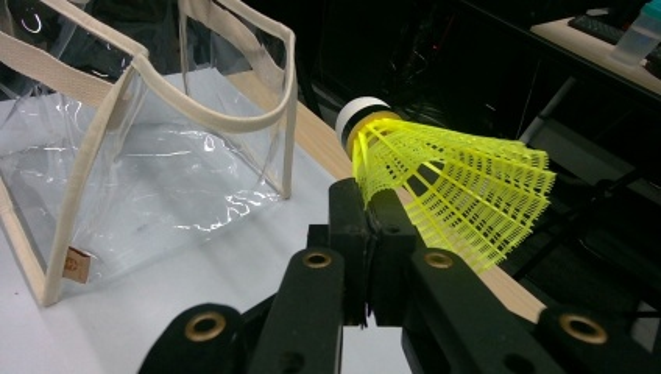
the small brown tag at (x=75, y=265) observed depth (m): 0.26
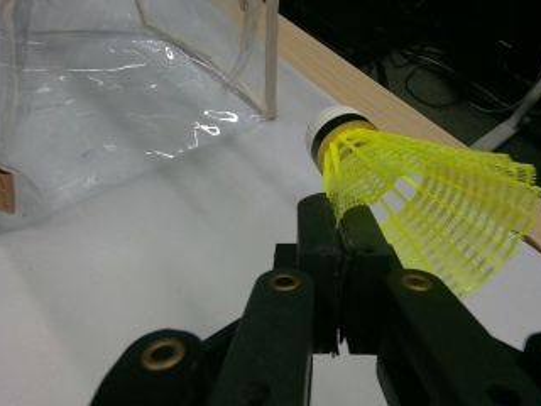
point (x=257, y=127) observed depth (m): 0.34
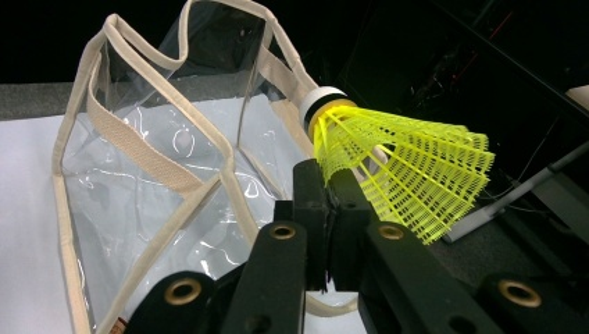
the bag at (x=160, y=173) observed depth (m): 0.23
